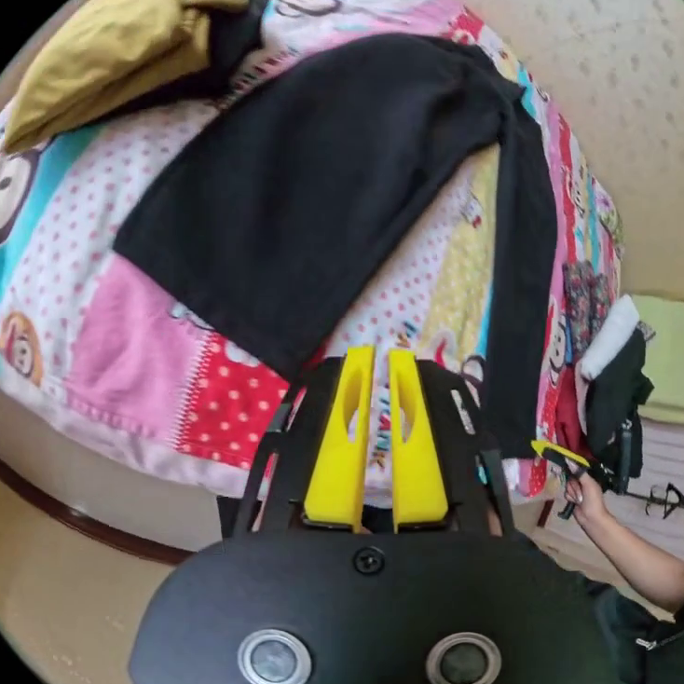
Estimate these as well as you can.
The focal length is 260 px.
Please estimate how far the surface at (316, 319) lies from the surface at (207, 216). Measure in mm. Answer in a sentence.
The segment joining the surface at (316, 319) and the surface at (207, 216) has a length of 177 mm.
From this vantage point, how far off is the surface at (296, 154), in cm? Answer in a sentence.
The surface at (296, 154) lies at roughly 29.9 cm from the camera.
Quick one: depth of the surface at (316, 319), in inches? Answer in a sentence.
The surface at (316, 319) has a depth from the camera of 12.0 in.
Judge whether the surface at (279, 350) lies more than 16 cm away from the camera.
Yes.
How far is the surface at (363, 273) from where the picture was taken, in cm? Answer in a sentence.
Measured from the camera, the surface at (363, 273) is 33.2 cm away.
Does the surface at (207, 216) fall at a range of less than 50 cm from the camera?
Yes.
